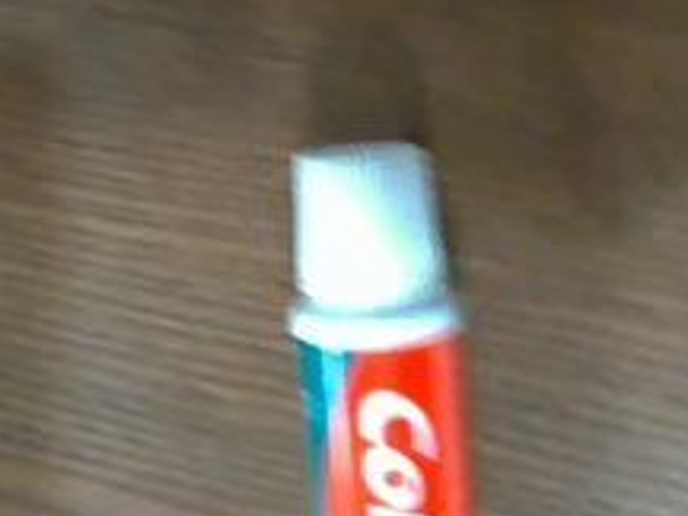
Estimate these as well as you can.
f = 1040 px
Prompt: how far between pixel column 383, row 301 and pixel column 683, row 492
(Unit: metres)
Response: about 0.053 m

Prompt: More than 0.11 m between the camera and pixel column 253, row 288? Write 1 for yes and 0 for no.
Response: 1

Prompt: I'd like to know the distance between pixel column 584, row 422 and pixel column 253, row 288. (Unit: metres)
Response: about 0.052 m

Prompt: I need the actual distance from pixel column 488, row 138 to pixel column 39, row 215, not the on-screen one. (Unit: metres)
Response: about 0.069 m

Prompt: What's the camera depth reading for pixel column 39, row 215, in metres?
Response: about 0.161 m

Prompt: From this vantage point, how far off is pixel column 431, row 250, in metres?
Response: about 0.132 m

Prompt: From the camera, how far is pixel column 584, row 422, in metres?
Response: about 0.144 m

